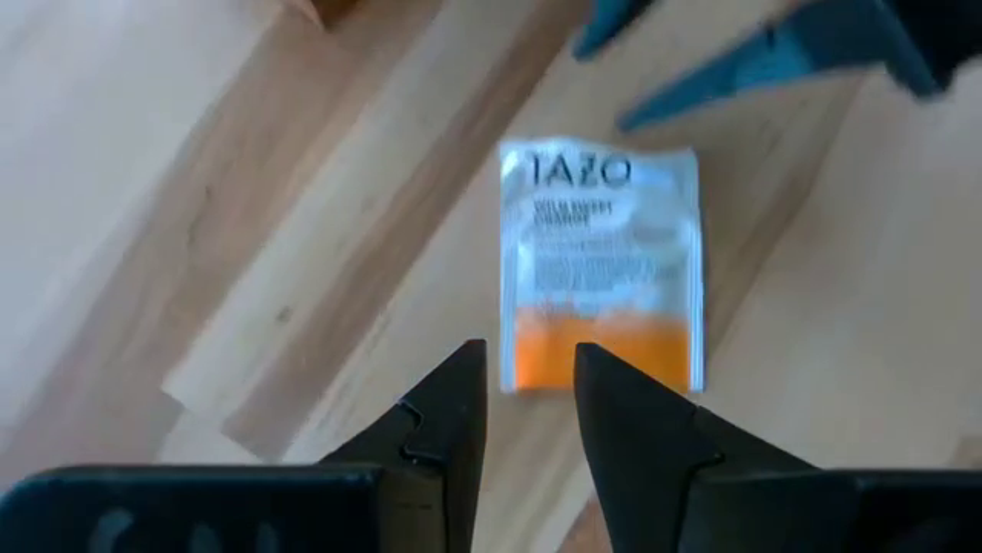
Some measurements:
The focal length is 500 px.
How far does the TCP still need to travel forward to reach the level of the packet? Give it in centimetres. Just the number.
6.5
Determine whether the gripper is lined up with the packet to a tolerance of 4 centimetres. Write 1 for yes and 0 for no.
1
